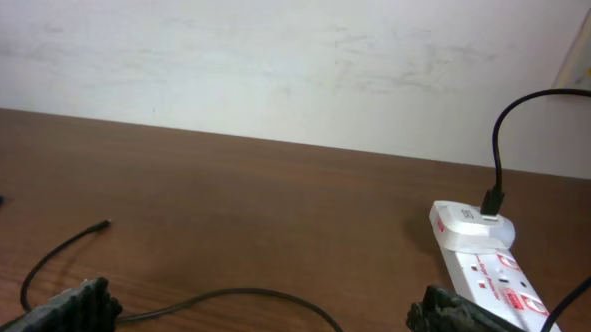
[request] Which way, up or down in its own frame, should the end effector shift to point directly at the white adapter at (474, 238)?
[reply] Down
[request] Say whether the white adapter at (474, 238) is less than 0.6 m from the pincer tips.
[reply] Yes
